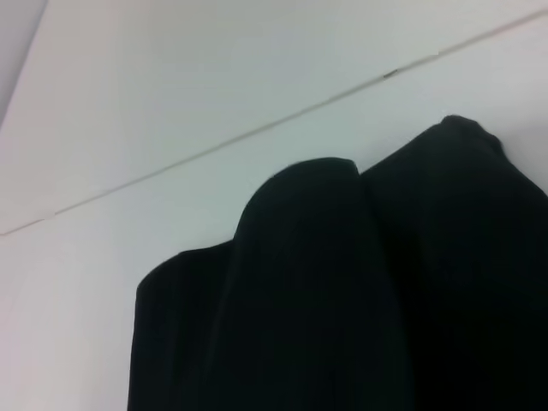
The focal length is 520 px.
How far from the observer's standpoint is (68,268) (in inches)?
20.92

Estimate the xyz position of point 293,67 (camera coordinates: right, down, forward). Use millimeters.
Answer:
(11, -113, 423)

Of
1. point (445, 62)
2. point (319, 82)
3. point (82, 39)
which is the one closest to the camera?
point (445, 62)

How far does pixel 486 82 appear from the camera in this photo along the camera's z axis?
0.298 m

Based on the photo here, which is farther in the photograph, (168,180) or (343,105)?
(168,180)

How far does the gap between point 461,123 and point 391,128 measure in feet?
0.168

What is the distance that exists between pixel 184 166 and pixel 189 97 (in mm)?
85

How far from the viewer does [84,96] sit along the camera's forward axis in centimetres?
69.7

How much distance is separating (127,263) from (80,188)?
0.551 ft

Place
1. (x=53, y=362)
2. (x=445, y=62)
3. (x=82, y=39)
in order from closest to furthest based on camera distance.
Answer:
(x=445, y=62)
(x=53, y=362)
(x=82, y=39)

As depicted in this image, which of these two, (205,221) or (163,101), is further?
(163,101)

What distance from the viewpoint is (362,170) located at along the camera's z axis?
328 mm

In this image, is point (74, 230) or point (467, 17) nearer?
point (467, 17)

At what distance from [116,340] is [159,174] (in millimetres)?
156

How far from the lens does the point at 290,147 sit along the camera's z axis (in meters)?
0.385

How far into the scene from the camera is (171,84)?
551mm

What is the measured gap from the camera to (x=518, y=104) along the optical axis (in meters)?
0.279

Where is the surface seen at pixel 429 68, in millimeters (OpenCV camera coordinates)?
(95, -88, 330)

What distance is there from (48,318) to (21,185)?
10.77 inches

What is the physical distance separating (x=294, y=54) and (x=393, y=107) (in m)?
0.128

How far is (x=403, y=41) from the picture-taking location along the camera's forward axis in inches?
13.96

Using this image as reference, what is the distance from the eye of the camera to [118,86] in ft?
2.097

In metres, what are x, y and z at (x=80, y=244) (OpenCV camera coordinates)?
(-0.205, 0.039, 0.537)
